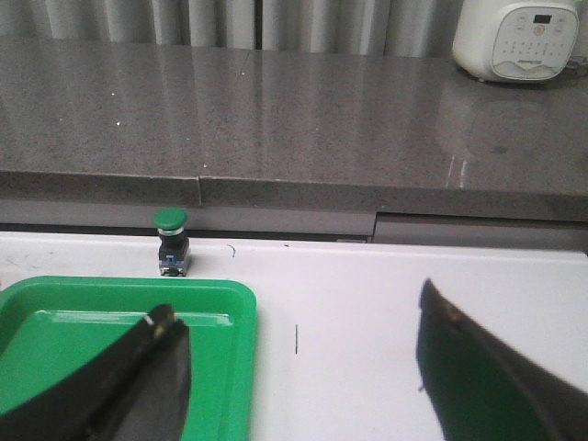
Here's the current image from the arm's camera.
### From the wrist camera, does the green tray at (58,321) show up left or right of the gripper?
left

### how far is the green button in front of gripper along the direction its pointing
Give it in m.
0.373

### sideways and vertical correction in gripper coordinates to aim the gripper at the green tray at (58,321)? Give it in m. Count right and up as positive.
[-0.246, -0.202]

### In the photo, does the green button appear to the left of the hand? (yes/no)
yes

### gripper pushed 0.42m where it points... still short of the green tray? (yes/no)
no

